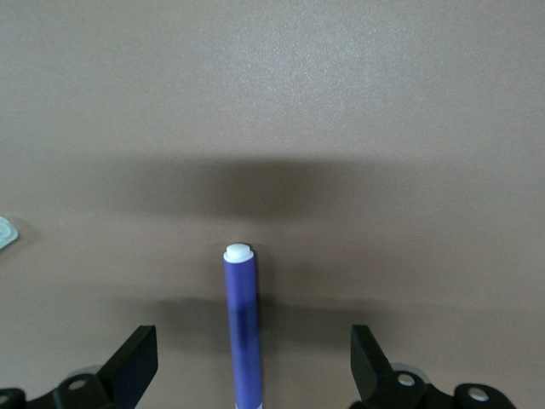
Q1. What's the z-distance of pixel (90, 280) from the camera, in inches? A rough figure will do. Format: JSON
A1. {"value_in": 7}

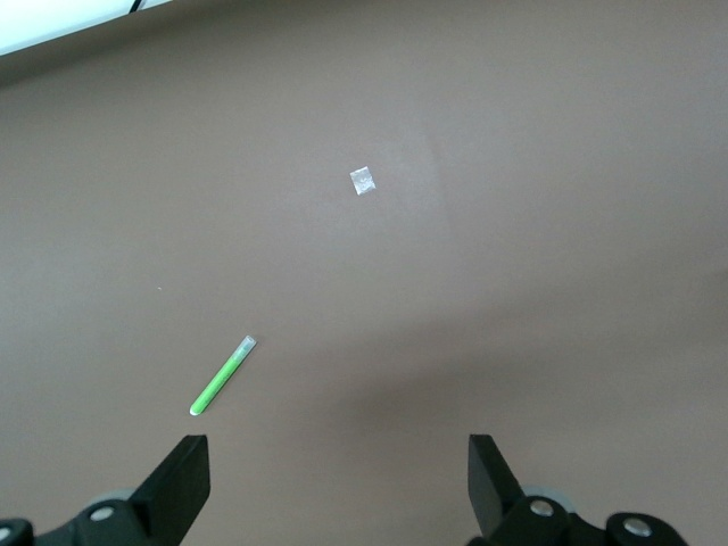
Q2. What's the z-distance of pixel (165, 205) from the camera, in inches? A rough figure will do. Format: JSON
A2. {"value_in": 23}

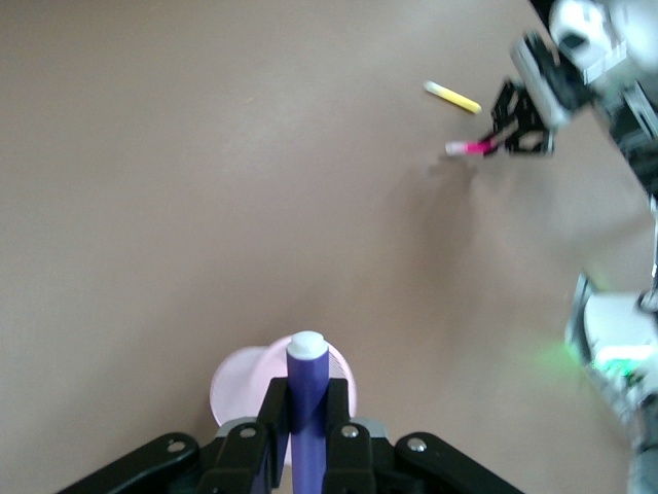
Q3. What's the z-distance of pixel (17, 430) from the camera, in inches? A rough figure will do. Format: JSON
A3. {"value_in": 11}

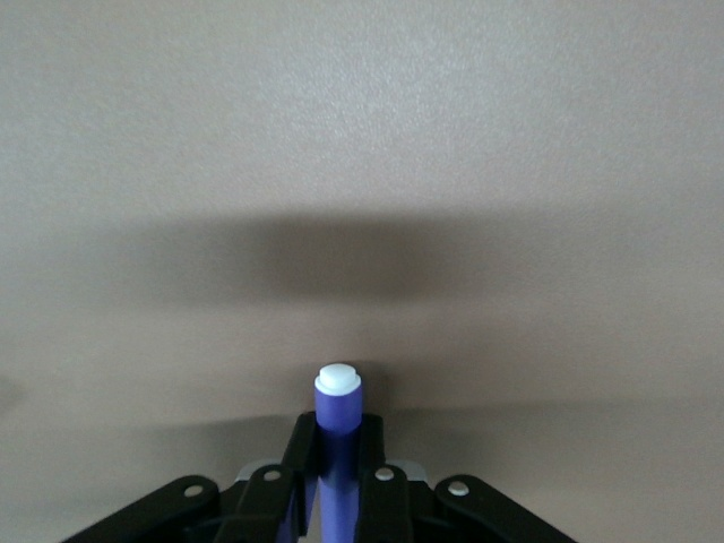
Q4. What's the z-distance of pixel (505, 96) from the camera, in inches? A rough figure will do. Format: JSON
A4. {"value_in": 5}

